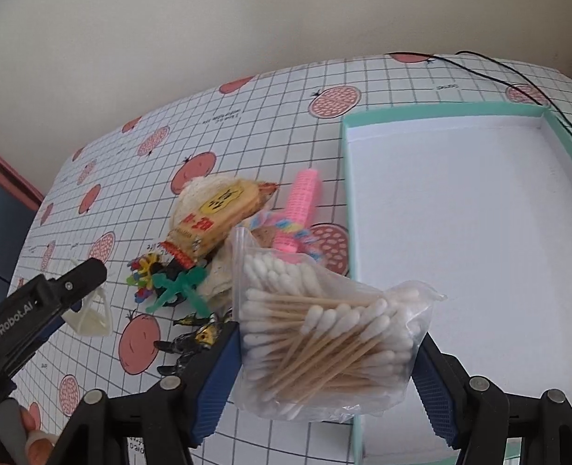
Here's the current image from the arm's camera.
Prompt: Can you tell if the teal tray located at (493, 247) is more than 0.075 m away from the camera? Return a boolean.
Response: true

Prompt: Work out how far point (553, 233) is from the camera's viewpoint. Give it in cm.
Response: approximately 15.7 cm

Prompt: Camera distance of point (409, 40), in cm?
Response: approximately 37.6 cm

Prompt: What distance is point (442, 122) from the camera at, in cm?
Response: approximately 24.0 cm

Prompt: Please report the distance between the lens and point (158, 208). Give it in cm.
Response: approximately 34.3 cm

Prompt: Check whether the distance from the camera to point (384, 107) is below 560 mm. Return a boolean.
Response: true

